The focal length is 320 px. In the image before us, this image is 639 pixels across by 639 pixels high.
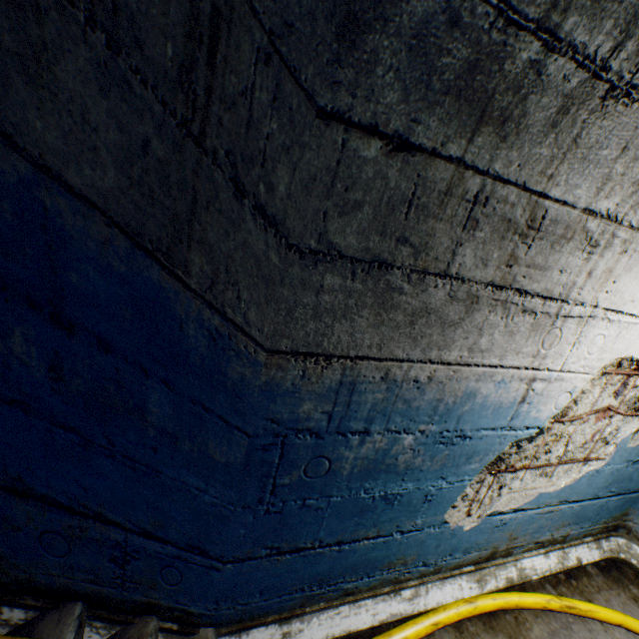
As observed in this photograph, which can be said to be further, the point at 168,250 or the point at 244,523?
the point at 244,523

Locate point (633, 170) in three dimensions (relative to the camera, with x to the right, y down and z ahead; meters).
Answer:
(1.11, -0.53, 1.12)

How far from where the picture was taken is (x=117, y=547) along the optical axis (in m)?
1.11

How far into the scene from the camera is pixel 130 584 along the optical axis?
120cm

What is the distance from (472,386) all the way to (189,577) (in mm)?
1401

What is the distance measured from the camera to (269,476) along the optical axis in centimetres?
121

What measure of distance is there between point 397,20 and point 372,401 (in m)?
1.11

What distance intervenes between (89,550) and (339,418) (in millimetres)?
954

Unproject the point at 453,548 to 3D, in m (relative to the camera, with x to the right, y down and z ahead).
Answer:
(0.79, 1.35, 1.89)

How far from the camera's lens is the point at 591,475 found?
6.89 ft

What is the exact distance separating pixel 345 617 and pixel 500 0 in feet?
8.25

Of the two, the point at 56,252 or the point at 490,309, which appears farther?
the point at 490,309

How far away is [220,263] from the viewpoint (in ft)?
2.81

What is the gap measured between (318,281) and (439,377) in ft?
2.26

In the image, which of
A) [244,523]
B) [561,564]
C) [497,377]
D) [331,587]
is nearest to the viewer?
[244,523]

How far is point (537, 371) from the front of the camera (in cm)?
148

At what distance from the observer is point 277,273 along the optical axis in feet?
3.00

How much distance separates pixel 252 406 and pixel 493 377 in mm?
1044

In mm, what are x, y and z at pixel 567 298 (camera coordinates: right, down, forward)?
(1048, -91, 1350)

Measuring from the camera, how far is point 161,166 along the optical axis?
733 millimetres

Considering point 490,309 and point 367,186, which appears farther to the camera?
point 490,309

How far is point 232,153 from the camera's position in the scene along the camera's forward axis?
2.52 feet

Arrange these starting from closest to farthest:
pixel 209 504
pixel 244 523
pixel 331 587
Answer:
pixel 209 504 → pixel 244 523 → pixel 331 587
